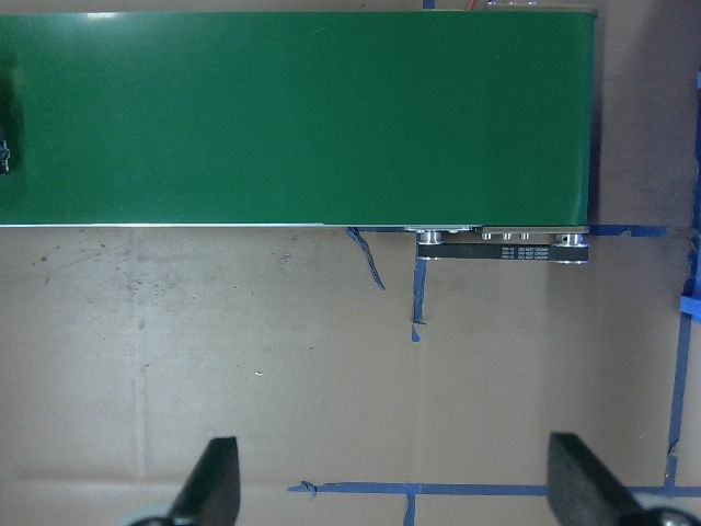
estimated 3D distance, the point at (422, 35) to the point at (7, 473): 524 mm.
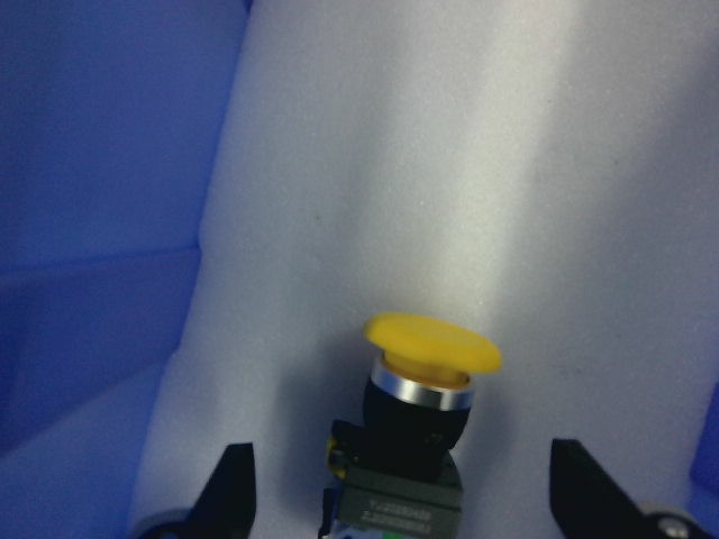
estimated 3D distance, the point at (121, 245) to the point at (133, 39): 45 mm.
